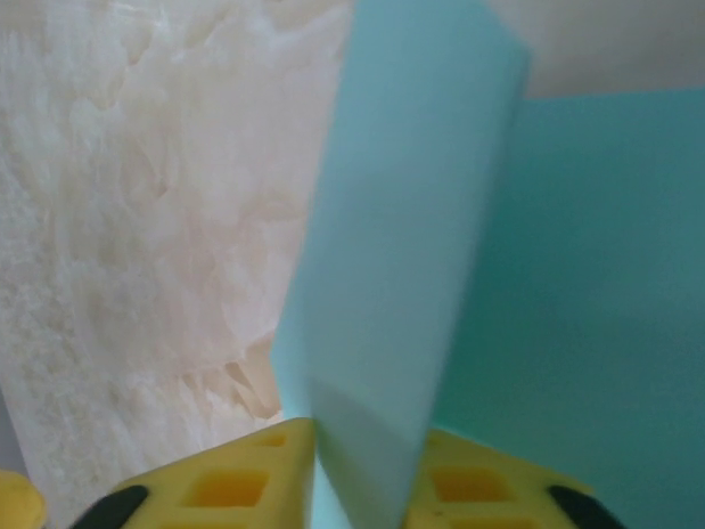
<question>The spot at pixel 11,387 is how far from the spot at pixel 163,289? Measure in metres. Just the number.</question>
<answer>0.376</answer>
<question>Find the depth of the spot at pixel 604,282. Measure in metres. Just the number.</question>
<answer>0.072</answer>
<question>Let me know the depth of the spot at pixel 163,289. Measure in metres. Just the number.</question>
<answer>0.172</answer>
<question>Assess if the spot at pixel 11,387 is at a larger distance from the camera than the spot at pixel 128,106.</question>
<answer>Yes</answer>
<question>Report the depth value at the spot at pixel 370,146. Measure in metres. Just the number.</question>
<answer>0.081</answer>
